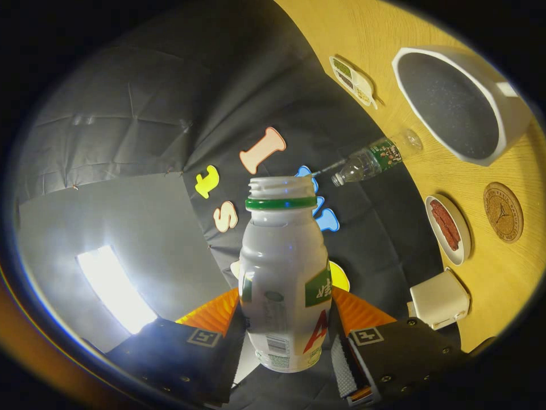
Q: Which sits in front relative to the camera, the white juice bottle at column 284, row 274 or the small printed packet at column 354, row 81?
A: the white juice bottle
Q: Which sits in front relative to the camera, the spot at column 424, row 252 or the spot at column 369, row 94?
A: the spot at column 369, row 94
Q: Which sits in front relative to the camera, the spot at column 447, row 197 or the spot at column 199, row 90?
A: the spot at column 447, row 197
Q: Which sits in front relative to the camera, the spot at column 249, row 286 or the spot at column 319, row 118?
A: the spot at column 249, row 286
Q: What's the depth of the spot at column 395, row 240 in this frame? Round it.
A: 63 cm
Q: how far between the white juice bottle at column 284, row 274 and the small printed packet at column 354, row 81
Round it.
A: 50 cm
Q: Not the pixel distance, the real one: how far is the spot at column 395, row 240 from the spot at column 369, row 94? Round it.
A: 62 cm
